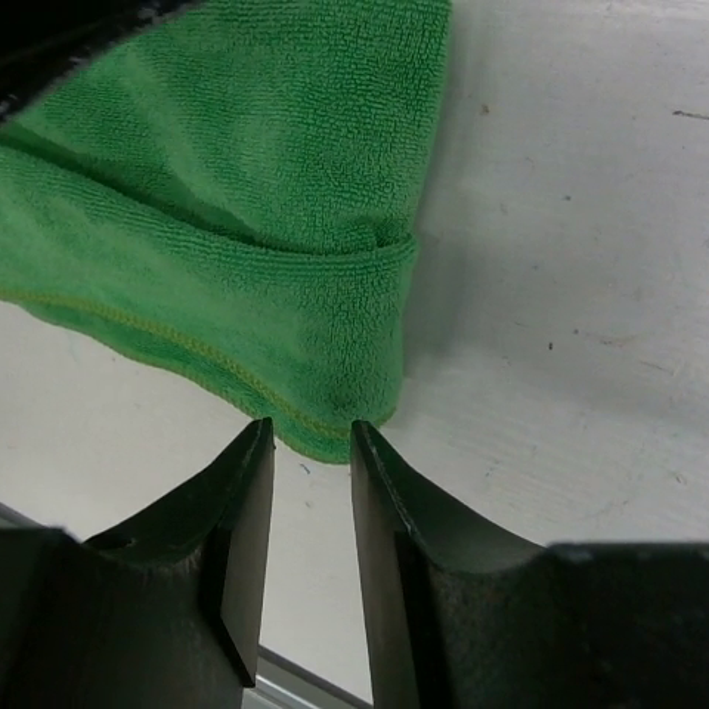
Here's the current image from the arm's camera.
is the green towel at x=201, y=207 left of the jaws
yes
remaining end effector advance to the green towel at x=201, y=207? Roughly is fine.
6 cm
